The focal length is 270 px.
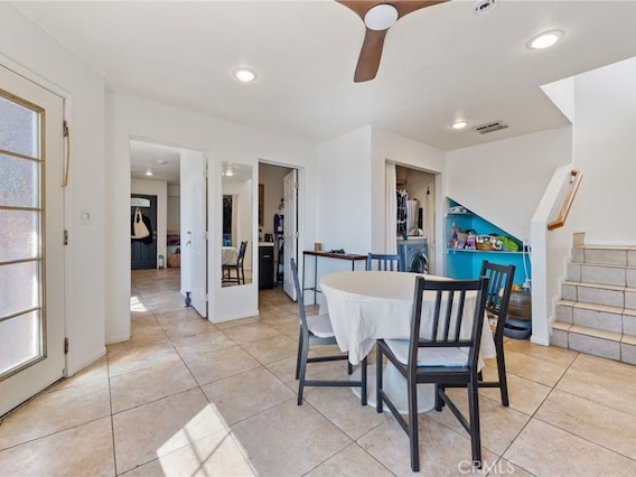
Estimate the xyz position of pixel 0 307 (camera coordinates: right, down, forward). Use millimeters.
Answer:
(-1908, 413, 1574)

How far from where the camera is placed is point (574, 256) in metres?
3.38

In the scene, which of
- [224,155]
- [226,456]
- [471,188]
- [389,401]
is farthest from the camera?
[471,188]

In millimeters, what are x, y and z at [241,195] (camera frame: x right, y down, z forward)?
(-998, -557, 3504)

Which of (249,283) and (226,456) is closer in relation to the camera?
(226,456)

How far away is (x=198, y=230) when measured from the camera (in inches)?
145

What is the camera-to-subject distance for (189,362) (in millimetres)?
2304

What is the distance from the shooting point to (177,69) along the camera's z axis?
88.3 inches

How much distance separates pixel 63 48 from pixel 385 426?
338cm

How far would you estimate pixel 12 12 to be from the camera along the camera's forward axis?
1.59 metres

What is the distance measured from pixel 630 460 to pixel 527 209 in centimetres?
336

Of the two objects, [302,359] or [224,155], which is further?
[224,155]

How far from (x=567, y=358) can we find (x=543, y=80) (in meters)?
2.49

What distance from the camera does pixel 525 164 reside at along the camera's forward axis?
402cm

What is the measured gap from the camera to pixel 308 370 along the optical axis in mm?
2255

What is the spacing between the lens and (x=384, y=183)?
3.73 metres

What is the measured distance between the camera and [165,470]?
49.3 inches

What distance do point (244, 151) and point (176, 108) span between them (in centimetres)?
87

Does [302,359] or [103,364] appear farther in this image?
[103,364]

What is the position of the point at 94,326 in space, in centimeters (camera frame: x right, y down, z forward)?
(-190, 74, 225)

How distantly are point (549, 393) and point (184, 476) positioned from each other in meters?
2.33

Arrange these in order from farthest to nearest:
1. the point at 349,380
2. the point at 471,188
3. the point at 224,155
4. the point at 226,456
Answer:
1. the point at 471,188
2. the point at 224,155
3. the point at 349,380
4. the point at 226,456

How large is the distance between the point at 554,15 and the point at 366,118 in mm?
1790
